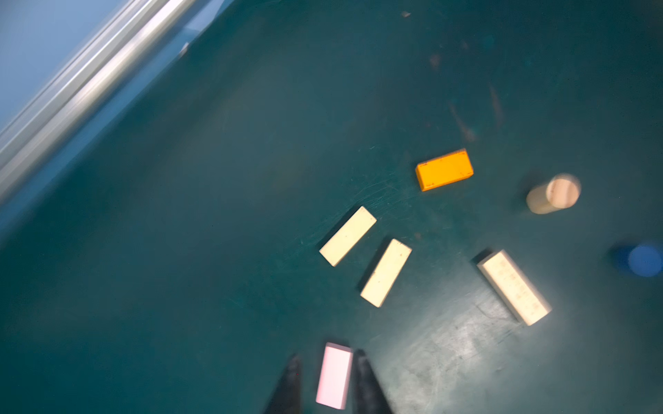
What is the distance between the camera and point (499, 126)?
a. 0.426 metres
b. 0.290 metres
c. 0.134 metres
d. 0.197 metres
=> b
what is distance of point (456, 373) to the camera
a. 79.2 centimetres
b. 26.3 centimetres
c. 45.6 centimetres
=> b
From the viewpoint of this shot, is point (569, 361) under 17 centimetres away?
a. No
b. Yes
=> a
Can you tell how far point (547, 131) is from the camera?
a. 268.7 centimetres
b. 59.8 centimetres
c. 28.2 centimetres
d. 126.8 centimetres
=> c
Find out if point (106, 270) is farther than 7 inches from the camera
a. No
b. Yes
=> b
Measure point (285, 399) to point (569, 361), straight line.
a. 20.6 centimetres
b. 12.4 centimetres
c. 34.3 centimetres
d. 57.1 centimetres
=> c
